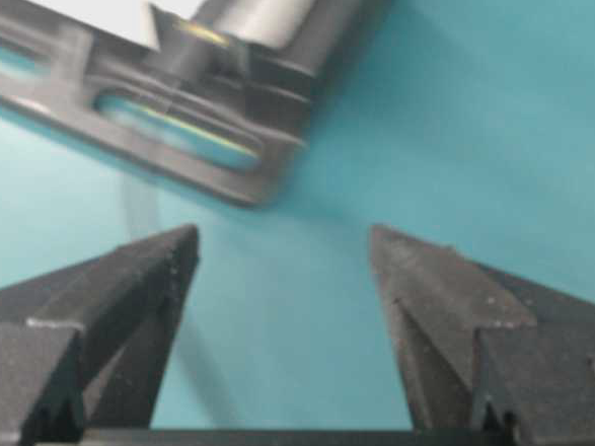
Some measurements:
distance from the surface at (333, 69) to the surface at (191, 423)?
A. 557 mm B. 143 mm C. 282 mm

B

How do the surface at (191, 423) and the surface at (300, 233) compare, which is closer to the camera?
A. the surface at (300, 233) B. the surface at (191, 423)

B

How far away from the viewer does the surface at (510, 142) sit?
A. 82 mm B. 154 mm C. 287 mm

C

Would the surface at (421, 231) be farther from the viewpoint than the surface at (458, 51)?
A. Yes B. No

B

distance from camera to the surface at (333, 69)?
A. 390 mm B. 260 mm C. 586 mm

B

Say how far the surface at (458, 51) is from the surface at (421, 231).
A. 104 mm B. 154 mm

A

